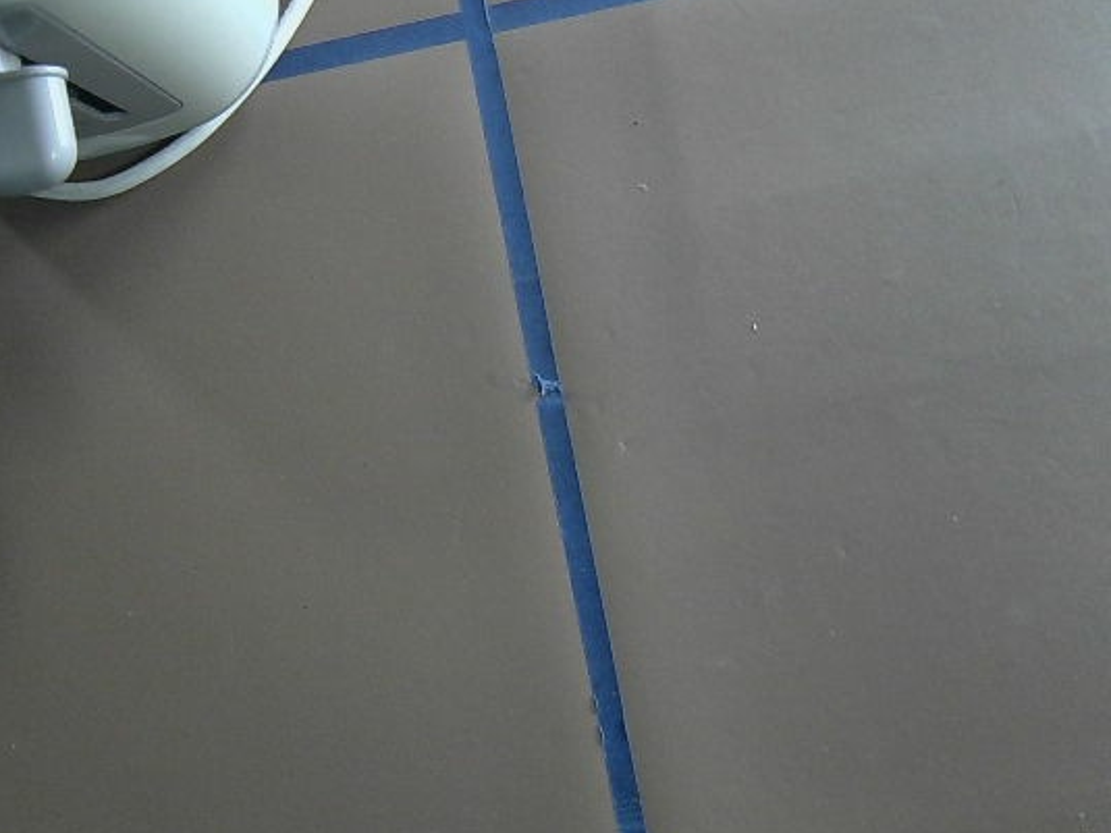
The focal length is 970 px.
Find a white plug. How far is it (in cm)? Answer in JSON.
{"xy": [11, 109], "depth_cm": 21.5}
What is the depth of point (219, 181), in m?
0.35
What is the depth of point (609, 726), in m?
0.35
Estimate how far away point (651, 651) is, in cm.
35.1
